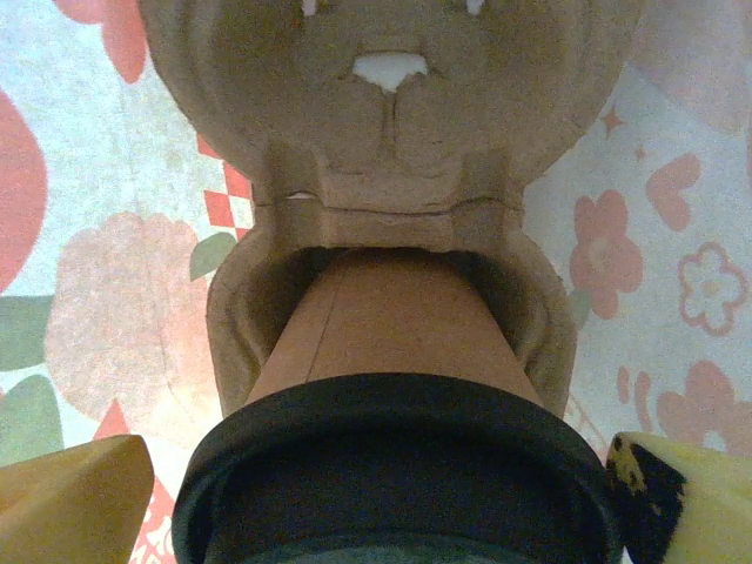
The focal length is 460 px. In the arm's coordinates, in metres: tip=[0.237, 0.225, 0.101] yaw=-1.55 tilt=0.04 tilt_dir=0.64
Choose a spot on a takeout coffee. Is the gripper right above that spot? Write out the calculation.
Takeout coffee: pixel (400, 317)
Going straight down, the gripper lands at: (381, 277)
Gap right in the image: about 0.004 m
Gap up in the image: about 0.020 m (as if seen from straight overhead; perspective puts the point's pixel below the landing spot)
Image right, in the arm's axes = (cos(yaw), sin(yaw)) = (cos(-1.55), sin(-1.55)) = (0.021, -1.000)
Image up, in the arm's axes = (-sin(yaw), cos(yaw)) = (1.000, 0.021)
Move = gap right * image right + gap up * image up = 0.004 * (0.021, -1.000) + 0.020 * (1.000, 0.021) = (0.020, -0.004) m
Target = tip + move = (0.237, 0.225) + (0.020, -0.004) = (0.257, 0.221) m
Distance to move = sqrt(0.020^2 + (-0.004)^2) = 0.02040 m
Lined up (within 0.02 m)? 0.02040 >= 0.02, so no
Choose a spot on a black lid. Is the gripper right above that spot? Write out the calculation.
Black lid: pixel (388, 470)
Going straight down, the gripper lands at: (381, 277)
Gap right in the image: about 0.001 m
Gap up in the image: about 0.014 m (as if seen from straight overhead; perspective puts the point's pixel below the landing spot)
Image right, in the arm's axes = (cos(yaw), sin(yaw)) = (cos(-1.55), sin(-1.55)) = (0.021, -1.000)
Image up, in the arm's axes = (-sin(yaw), cos(yaw)) = (1.000, 0.021)
Move = gap right * image right + gap up * image up = 0.001 * (0.021, -1.000) + 0.014 * (1.000, 0.021) = (0.014, -0.001) m
Target = tip + move = (0.237, 0.225) + (0.014, -0.001) = (0.251, 0.224) m
Distance to move = sqrt(0.014^2 + (-0.001)^2) = 0.014 m
Lined up (within 0.02 m)? 0.014 < 0.02, so yes
